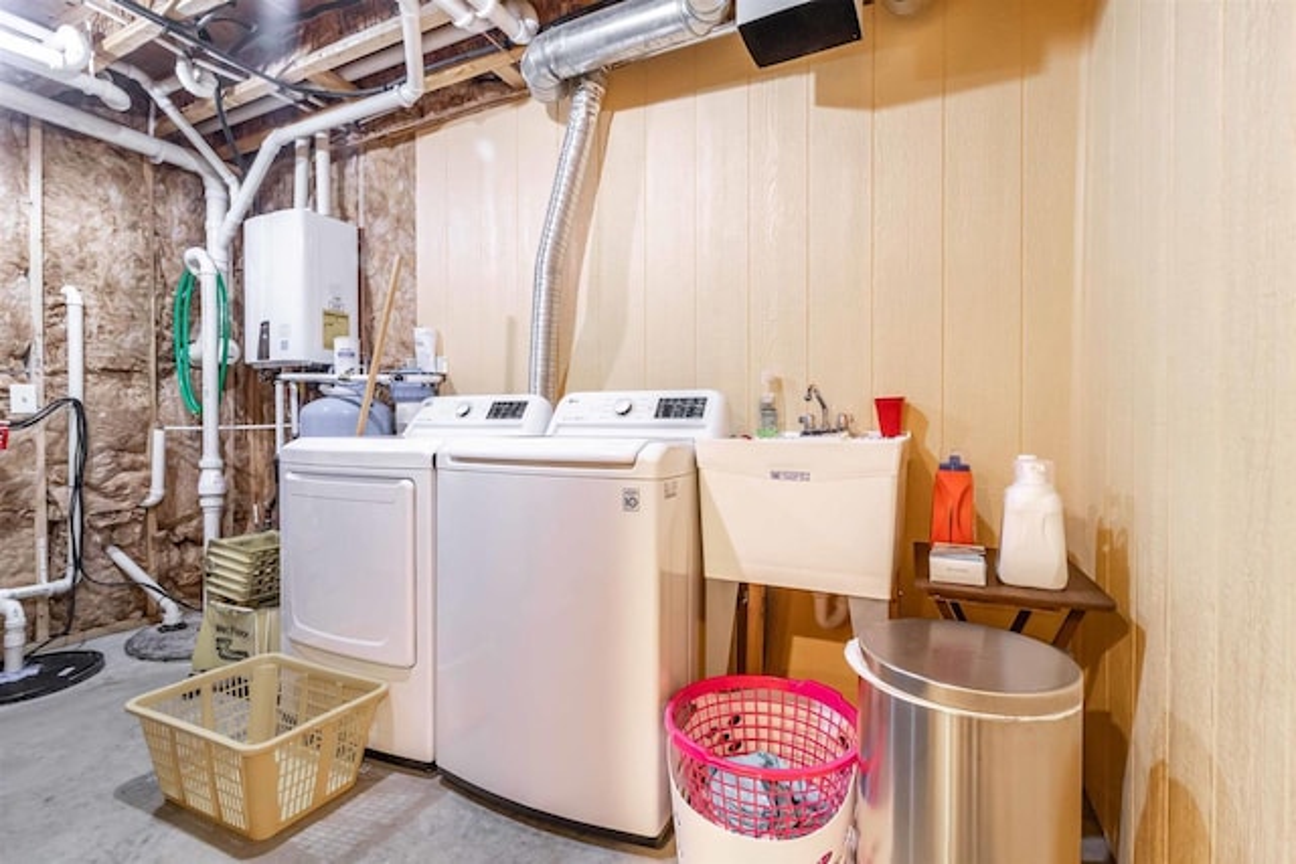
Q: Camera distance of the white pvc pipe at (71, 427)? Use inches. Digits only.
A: 105.3
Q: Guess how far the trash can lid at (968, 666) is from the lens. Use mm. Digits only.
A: 1230
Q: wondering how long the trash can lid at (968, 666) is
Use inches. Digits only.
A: 16.7
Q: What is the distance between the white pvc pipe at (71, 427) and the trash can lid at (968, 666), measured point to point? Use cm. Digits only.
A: 317.5
